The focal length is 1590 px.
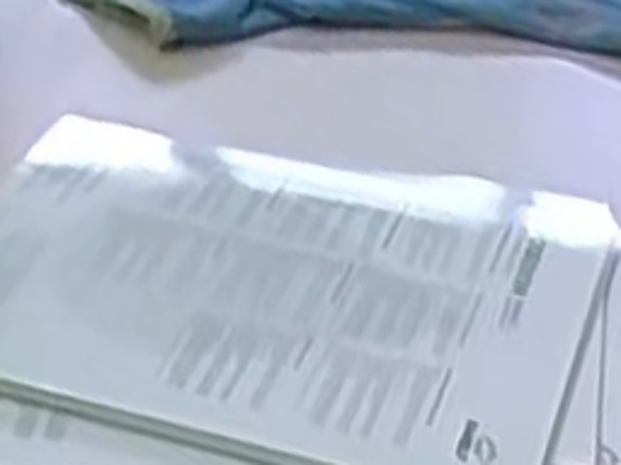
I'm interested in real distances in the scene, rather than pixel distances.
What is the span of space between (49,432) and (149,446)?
1.53 inches

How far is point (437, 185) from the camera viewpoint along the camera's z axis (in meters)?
0.85

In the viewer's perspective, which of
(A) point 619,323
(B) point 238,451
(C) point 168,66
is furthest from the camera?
(C) point 168,66

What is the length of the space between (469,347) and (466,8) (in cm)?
33.5

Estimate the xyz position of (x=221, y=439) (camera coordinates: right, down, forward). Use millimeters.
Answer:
(-35, 81, 631)

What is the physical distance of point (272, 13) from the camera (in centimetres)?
92.8

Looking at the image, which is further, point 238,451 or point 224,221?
point 224,221

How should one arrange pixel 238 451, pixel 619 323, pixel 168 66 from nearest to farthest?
pixel 238 451
pixel 619 323
pixel 168 66

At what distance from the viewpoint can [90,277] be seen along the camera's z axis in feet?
2.32

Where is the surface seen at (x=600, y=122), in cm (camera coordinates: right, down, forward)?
(16.4, -6.3, 89.4)

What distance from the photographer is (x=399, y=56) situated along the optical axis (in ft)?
3.07

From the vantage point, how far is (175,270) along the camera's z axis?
719 mm

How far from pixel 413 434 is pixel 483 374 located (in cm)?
4.7

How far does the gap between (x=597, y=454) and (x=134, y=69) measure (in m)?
0.40

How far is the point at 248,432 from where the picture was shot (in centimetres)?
63.1

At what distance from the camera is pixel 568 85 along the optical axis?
914 millimetres

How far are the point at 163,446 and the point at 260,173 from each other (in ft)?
0.89

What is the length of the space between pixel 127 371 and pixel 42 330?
44mm

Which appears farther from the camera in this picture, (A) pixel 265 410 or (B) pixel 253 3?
(B) pixel 253 3

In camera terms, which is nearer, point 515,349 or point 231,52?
point 515,349

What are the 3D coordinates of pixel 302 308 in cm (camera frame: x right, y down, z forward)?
(-0.4, 3.4, 70.4)

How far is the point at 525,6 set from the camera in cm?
95.8

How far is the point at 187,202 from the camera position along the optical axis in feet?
2.51
